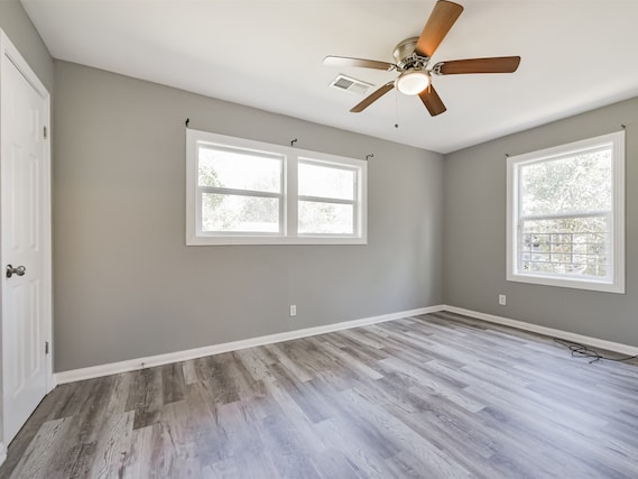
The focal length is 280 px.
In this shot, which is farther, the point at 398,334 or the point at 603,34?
the point at 398,334

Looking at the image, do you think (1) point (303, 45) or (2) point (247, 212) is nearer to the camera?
(1) point (303, 45)

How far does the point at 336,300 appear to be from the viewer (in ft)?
12.2

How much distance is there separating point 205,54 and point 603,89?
3.66 meters

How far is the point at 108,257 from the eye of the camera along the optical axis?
101 inches

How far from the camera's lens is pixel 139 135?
269 cm

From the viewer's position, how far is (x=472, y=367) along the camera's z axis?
2.55 m

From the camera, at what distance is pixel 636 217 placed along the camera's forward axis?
9.00 feet

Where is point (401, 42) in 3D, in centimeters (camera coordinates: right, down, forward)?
(60, -141, 200)

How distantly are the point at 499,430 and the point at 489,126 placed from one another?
340cm

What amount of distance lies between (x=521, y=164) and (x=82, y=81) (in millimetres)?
4931

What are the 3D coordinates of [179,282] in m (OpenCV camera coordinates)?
(-1.34, 0.42, 2.83)

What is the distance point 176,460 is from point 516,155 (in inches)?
186

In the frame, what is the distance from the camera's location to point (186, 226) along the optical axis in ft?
9.36

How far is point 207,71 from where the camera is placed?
8.37 feet

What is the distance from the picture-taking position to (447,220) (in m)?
4.71

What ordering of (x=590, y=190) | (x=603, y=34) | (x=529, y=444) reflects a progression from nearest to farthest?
1. (x=529, y=444)
2. (x=603, y=34)
3. (x=590, y=190)

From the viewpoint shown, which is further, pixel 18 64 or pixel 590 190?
pixel 590 190

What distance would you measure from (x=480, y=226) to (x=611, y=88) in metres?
2.08

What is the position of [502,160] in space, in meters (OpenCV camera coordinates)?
(2.63, -1.12, 3.91)

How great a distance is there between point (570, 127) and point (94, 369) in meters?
5.49

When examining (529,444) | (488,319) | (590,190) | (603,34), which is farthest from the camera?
(488,319)

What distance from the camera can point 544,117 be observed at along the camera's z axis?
3234 mm
